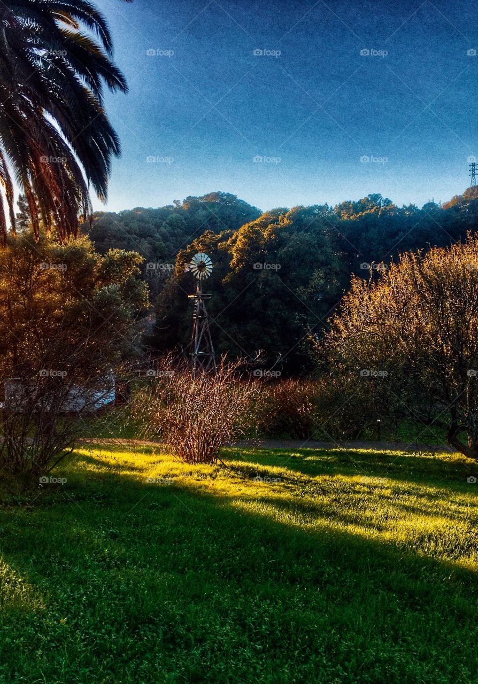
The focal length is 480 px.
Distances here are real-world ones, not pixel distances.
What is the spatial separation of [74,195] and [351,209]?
35400 millimetres

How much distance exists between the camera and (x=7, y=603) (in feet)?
12.2

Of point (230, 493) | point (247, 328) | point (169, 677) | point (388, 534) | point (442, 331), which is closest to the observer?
point (169, 677)

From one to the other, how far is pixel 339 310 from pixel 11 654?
1125 inches

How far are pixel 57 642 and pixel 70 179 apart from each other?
935 cm

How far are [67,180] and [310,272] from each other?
71.5ft

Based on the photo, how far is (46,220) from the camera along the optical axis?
34.9 ft

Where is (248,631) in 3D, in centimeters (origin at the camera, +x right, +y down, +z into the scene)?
(7, 224, 368)

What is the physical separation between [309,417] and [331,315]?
12.8 m

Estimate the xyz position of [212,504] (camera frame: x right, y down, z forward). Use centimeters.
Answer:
(-36, 219, 644)

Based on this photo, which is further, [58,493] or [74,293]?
[74,293]

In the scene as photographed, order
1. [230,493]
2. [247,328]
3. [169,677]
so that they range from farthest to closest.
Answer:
[247,328], [230,493], [169,677]

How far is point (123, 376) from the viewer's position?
753 cm

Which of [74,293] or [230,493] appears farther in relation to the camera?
[74,293]

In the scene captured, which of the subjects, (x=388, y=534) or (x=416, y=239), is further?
(x=416, y=239)

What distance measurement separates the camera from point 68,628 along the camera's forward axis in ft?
11.5

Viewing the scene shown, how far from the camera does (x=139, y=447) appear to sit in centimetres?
1287

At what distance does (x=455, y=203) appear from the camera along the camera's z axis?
40.1 meters

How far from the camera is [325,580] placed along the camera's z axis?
4562mm

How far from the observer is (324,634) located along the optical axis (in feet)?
12.1

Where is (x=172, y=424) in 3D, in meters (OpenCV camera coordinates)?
(-1.41, 1.74, 10.12)

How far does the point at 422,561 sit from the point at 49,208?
9637mm

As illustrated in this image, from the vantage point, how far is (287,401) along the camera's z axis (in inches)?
742
